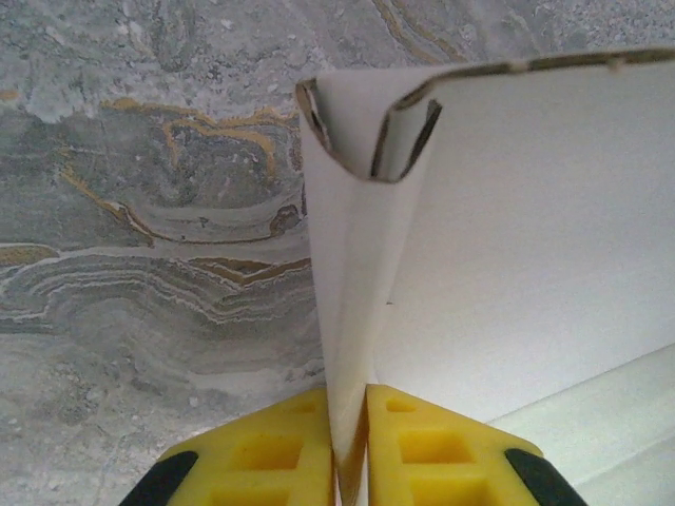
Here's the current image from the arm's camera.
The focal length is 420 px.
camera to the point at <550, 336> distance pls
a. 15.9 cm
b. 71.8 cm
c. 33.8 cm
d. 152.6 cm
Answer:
a.
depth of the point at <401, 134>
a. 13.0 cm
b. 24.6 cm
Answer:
a.
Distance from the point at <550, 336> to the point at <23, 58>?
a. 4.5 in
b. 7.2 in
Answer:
b.
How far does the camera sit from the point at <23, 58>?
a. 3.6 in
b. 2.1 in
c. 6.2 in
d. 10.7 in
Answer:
a.
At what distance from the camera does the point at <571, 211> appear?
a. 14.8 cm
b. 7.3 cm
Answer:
a.
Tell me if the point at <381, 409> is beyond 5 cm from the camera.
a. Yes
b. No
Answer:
a.
